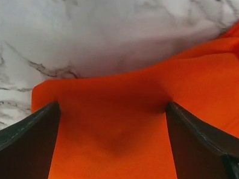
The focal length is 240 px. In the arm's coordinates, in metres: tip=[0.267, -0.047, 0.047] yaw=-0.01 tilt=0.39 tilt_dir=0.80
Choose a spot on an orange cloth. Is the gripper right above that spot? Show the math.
Orange cloth: pixel (126, 135)
Spot straight below the gripper: (111, 106)
Offset right in the picture ≈ 0.007 m
Offset up in the picture ≈ -0.021 m
Picture right, in the arm's axes = (cos(yaw), sin(yaw)) = (cos(-0.01), sin(-0.01)) = (1.000, -0.010)
Picture up, in the arm's axes = (-sin(yaw), cos(yaw)) = (0.010, 1.000)
Move = offset right × picture right + offset up × picture up = 0.007 × (1.000, -0.010) + (-0.021) × (0.010, 1.000) = (0.007, -0.021) m
Target = tip + move = (0.267, -0.047) + (0.007, -0.021) = (0.274, -0.068) m
Distance to move = √(0.007² + (-0.021)²) = 0.022 m
Lined up (within 0.02 m)? 0.022 ≥ 0.02, so no
